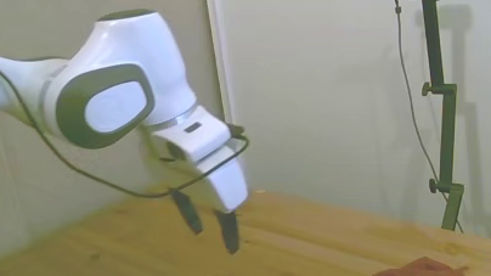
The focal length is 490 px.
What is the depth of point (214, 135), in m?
0.57
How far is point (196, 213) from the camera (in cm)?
73.2
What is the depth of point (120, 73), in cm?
52.1
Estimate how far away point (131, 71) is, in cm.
52.9
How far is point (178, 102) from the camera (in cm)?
58.7
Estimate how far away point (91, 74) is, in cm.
50.9
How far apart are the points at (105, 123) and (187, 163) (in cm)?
11.6
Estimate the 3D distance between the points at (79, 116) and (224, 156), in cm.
17.2
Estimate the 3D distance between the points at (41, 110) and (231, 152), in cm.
21.8
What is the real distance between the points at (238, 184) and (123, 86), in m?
0.18
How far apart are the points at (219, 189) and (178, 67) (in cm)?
15.2
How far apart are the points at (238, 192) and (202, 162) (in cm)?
6.1
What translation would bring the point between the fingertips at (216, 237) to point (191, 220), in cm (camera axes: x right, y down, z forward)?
-3.9, -2.2, 1.5
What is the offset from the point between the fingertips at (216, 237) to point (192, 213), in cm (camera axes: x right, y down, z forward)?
-3.7, -3.3, 1.4
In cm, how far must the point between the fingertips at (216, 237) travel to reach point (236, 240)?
5.2
